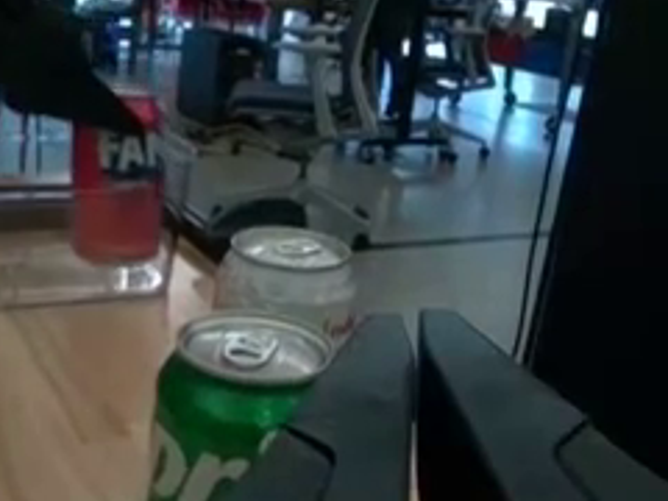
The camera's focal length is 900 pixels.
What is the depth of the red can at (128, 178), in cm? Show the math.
True span ≈ 5.7 cm
Edges: (73, 178), (160, 178)
Apparent span = 160 - 73 = 87 px
Distance = focal length × true span / apparent span = 900 × 5.7 / 87 = 59.0 cm
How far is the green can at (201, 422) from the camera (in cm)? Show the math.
True span ≈ 7.6 cm
Edges: (147, 500), (276, 318)
Apparent span = √((276 - 147)² + (500 - 318)²) = 223 px
Distance = focal length × true span / apparent span = 900 × 7.6 / 223 = 30.7 cm
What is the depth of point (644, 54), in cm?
161.4
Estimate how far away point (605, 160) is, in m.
1.742
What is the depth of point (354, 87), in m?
3.717
